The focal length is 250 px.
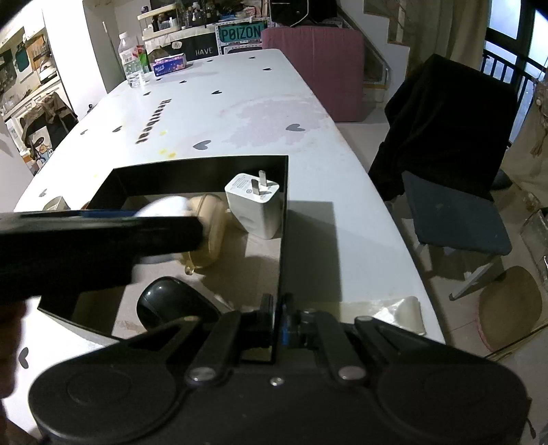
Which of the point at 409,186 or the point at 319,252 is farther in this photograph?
the point at 409,186

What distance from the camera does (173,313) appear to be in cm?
17.1

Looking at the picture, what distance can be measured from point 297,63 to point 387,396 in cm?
183.7

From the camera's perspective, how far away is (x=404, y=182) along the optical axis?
77.9cm

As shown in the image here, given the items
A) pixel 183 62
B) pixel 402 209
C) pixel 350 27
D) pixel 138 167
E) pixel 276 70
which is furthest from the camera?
pixel 350 27

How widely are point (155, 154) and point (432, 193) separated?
0.788 m

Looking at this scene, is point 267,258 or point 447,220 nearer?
point 267,258

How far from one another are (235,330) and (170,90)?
0.710m

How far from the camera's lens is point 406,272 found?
0.215 metres

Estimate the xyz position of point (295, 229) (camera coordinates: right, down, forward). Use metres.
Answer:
(0.016, -0.008, 0.252)

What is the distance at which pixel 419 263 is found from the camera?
103.2 cm

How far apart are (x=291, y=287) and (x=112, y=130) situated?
541 millimetres

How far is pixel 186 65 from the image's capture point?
0.756 m

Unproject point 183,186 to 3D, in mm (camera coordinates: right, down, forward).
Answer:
(-100, -53, 249)

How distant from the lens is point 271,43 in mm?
1330

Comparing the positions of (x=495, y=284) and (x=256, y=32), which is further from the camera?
(x=256, y=32)

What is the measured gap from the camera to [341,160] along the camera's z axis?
322 mm

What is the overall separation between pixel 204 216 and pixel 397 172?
86.8cm

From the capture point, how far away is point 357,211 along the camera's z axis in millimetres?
263

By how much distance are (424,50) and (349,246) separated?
2672 millimetres

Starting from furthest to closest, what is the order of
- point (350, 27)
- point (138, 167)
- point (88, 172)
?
point (350, 27) > point (88, 172) > point (138, 167)

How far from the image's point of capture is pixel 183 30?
4.327 ft

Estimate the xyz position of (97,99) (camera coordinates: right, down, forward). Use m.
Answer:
(-1.530, -1.164, 1.502)
